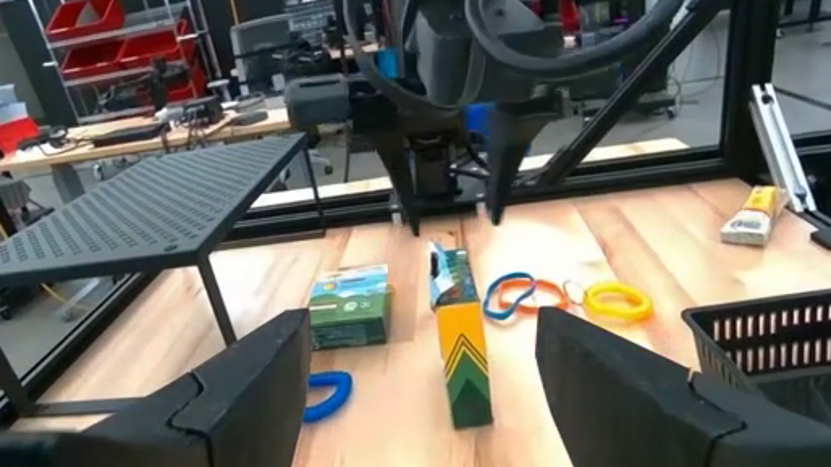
Compute the lateral displacement of the box at 348,306 from the center of the fingertips. -> left: 3.9 centimetres
tcp to the box at 348,306 along the approach axis, how far -> 31.8 centimetres
